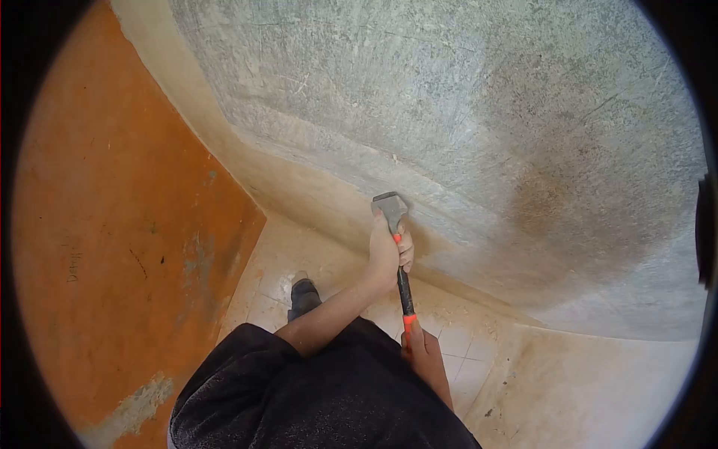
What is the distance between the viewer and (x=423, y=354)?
33.3 cm

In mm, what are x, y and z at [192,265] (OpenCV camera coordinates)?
(-636, 125, 681)

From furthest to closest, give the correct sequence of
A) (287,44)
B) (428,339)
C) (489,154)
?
(428,339)
(489,154)
(287,44)

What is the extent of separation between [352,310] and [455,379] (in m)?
1.76

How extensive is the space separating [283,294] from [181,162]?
1.05 meters

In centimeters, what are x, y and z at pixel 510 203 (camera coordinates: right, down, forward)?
(17.7, -3.5, 23.6)

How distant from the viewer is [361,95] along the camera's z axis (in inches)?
7.35

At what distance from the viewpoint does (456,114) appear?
161 millimetres

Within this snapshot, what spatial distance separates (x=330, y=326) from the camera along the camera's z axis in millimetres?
336

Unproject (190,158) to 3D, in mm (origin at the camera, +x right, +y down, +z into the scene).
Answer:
(-454, -195, 459)

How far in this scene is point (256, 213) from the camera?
1150mm

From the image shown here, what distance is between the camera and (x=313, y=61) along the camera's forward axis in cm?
16.0

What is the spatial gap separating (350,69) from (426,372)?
0.42 metres

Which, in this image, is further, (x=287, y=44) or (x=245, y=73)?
(x=245, y=73)

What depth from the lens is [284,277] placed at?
1334 mm

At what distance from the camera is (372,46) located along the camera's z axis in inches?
5.04

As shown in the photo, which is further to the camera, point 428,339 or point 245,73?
point 428,339

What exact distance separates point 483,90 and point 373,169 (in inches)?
8.22

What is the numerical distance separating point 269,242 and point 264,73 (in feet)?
4.15

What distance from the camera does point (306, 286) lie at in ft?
4.29

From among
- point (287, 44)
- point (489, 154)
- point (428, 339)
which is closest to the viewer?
point (287, 44)

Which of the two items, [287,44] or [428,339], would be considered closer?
[287,44]

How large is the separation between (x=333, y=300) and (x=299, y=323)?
0.227 feet
